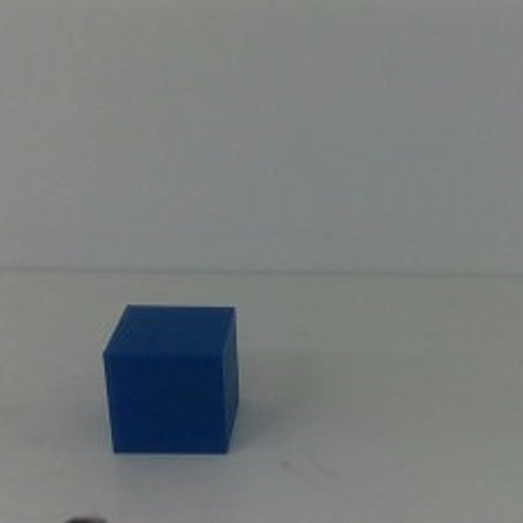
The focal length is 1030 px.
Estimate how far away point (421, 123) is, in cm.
63.2
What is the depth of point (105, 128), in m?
0.627
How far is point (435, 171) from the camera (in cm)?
64.5
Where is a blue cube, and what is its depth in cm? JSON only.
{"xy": [169, 378], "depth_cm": 44.6}
